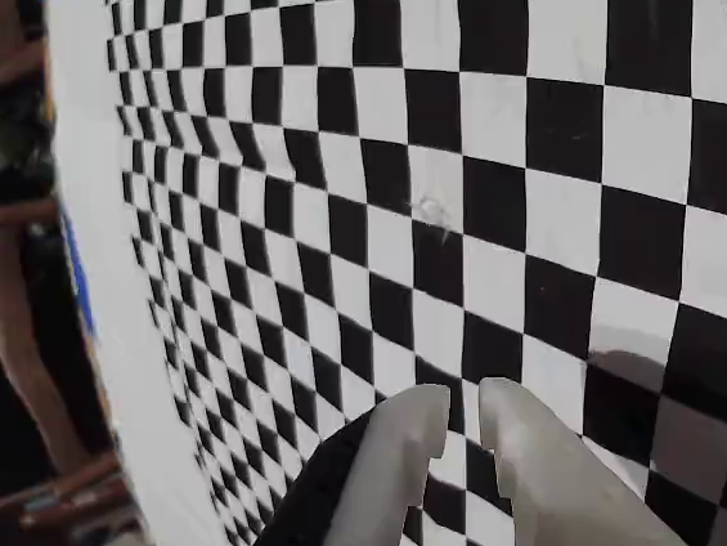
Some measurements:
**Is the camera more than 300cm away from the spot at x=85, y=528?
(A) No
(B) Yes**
(A)

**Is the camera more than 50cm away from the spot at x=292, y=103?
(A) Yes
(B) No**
(B)

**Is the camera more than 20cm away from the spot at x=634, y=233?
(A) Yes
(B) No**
(B)

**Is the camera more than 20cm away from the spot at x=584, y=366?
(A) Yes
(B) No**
(B)

